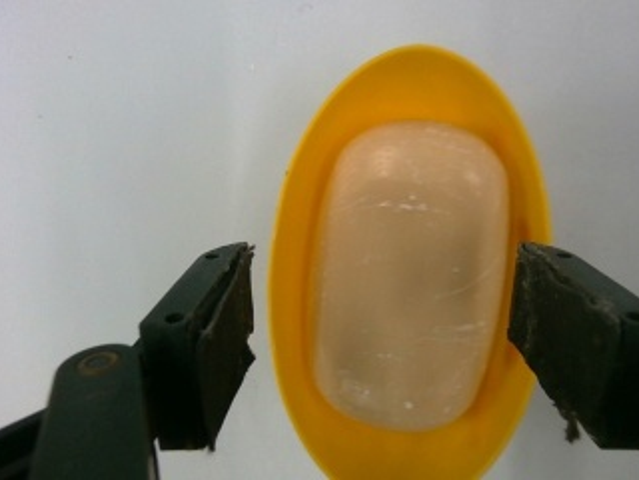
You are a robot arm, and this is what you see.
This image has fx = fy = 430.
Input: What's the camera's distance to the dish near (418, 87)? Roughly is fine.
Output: From the viewpoint of this photo, the dish near (418, 87) is 14cm away.
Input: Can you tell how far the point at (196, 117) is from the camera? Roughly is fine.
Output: Relative to the camera, the point at (196, 117) sits at a depth of 19cm.
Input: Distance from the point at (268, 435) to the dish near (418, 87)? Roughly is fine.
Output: The point at (268, 435) lies at a distance from the dish near (418, 87) of about 15cm.
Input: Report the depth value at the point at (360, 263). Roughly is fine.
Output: The point at (360, 263) sits 14cm from the camera.
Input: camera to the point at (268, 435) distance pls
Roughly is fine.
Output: By my estimate, the point at (268, 435) is 19cm from the camera.
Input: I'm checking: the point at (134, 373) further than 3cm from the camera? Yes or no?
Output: yes
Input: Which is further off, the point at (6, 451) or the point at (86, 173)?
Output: Ranking the point at (6, 451) and the point at (86, 173) by depth, the farther comes out as the point at (86, 173).
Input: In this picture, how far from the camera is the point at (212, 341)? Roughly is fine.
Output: The point at (212, 341) sits 7cm from the camera.
